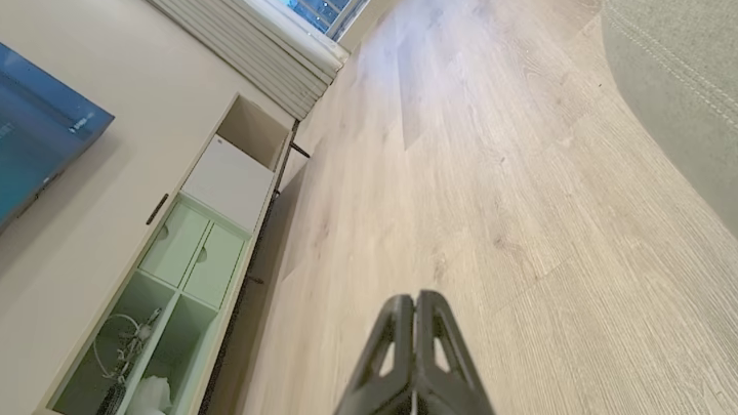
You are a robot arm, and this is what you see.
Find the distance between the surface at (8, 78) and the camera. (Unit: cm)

~218cm

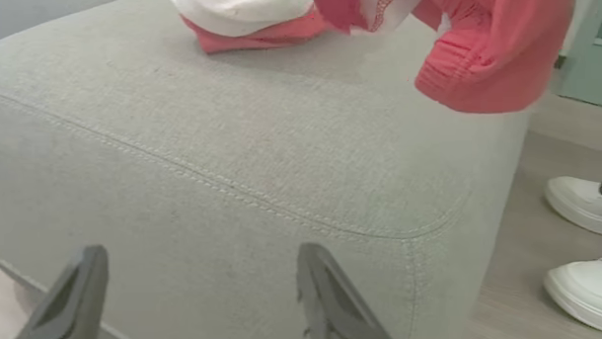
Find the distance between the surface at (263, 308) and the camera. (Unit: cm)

~36cm

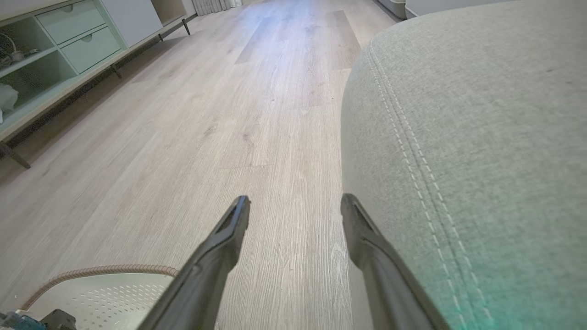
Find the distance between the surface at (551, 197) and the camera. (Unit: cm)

~9cm

